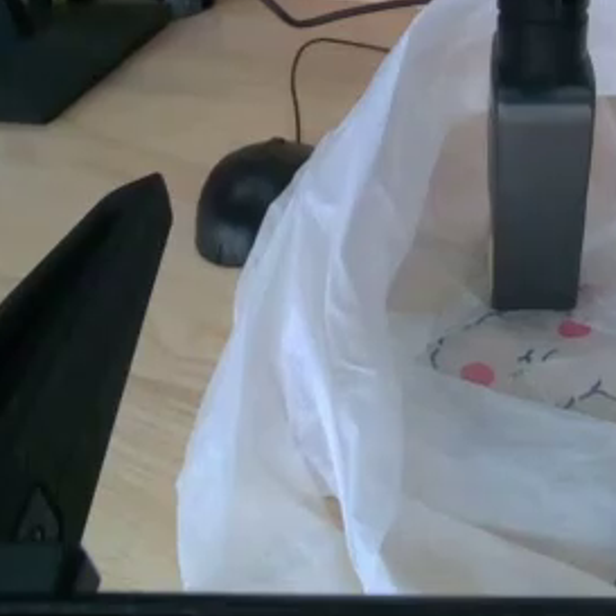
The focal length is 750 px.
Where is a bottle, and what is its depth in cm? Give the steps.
Position in the image: (542, 80)
Edges: (490, 129), (592, 129)
Size in pixels = 592 − 490 = 102 px
Actual size ≈ 3.4 cm
Distance from the camera = focal length × actual size ÷ size in pixels = 750 × 3.4 ÷ 102 = 25.0 cm
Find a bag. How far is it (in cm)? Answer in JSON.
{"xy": [447, 447], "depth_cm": 24.9}
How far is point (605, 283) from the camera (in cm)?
32.1
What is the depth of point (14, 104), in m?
0.485
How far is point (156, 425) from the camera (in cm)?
27.6
